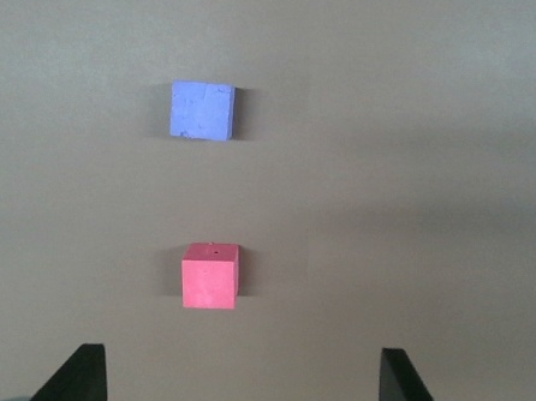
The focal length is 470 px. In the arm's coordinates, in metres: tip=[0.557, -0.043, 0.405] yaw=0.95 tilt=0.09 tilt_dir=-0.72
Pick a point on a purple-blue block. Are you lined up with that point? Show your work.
Purple-blue block: at (203, 106)
Where the gripper would land: (267, 189)
Error right in the picture ≈ -0.064 m
Error up in the picture ≈ 0.100 m
Picture right, in the arm's axes = (cos(yaw), sin(yaw)) = (cos(0.95), sin(0.95)) = (0.582, 0.813)
Picture up, in the arm's axes = (-sin(yaw), cos(yaw)) = (-0.813, 0.582)
Move = error right · picture right + error up · picture up = -0.064 · (0.582, 0.813) + 0.100 · (-0.813, 0.582) = (-0.119, 0.006) m
Target = tip + move = (0.557, -0.043) + (-0.119, 0.006) = (0.438, -0.037) m
Length of the move = √((-0.119)² + 0.006²) = 0.119 m
Lined up (within 0.02 m)? 0.119 ≥ 0.02, so no
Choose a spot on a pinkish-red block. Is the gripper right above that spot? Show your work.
Pinkish-red block: at (209, 264)
Where the gripper would land: (267, 189)
Error right in the picture ≈ -0.067 m
Error up in the picture ≈ -0.077 m
Picture right, in the arm's axes = (cos(yaw), sin(yaw)) = (cos(0.95), sin(0.95)) = (0.582, 0.813)
Picture up, in the arm's axes = (-sin(yaw), cos(yaw)) = (-0.813, 0.582)
Move = error right · picture right + error up · picture up = -0.067 · (0.582, 0.813) + (-0.077) · (-0.813, 0.582) = (0.024, -0.099) m
Target = tip + move = (0.557, -0.043) + (0.024, -0.099) = (0.581, -0.142) m
Length of the move = √(0.024² + (-0.099)²) = 0.102 m
Lined up (within 0.02 m)? 0.102 ≥ 0.02, so no
